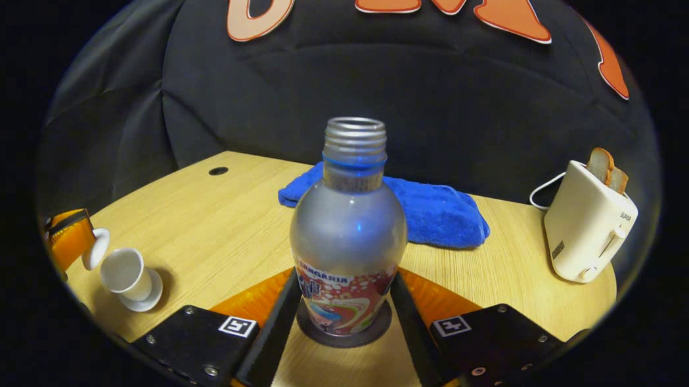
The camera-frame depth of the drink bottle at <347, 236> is 8.3 centimetres.
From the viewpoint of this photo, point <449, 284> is 20.0 centimetres away.
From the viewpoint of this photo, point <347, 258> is 8.4 centimetres away.
